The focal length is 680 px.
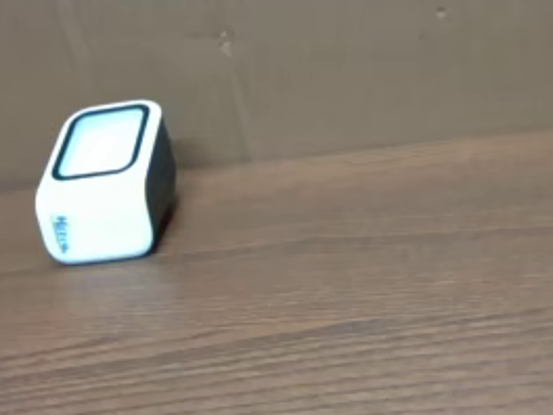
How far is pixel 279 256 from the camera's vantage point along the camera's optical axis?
493 mm

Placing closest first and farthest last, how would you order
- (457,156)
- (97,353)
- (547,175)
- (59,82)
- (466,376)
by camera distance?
(466,376)
(97,353)
(547,175)
(457,156)
(59,82)

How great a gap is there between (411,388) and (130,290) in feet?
0.747

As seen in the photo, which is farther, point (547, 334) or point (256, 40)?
point (256, 40)

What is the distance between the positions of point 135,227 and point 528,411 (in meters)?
0.313

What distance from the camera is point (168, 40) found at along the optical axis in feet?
2.042

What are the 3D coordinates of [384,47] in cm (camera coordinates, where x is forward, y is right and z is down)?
(58.6, 9.5, -14.1)

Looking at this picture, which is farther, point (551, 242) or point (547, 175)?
point (547, 175)

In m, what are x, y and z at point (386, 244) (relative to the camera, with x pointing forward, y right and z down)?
(0.477, 0.078, 0.025)

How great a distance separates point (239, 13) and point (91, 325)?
298mm

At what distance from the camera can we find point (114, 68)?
2.118 feet

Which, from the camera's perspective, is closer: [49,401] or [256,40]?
[49,401]

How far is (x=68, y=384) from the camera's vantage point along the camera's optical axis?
0.415m

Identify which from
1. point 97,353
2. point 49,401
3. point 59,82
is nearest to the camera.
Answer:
point 49,401

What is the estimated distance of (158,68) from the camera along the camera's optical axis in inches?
25.07

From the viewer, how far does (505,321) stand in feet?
1.247

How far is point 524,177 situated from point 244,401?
0.943 feet

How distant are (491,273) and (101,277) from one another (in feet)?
0.927

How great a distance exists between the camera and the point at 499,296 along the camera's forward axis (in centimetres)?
40.0

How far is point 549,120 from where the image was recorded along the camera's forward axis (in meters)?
0.587

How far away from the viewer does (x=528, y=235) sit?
0.448m

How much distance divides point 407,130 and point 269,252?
0.201 meters

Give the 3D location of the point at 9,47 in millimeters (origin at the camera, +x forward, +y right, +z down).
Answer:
(656, -254, -154)
